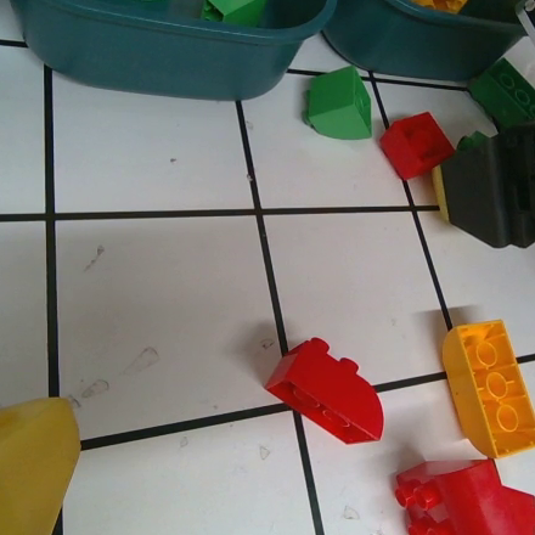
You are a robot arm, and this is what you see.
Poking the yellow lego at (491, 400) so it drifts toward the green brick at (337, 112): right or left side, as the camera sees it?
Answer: right
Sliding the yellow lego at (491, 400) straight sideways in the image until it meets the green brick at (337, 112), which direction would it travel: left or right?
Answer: left
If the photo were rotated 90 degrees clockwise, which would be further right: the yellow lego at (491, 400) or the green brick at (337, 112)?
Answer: the green brick
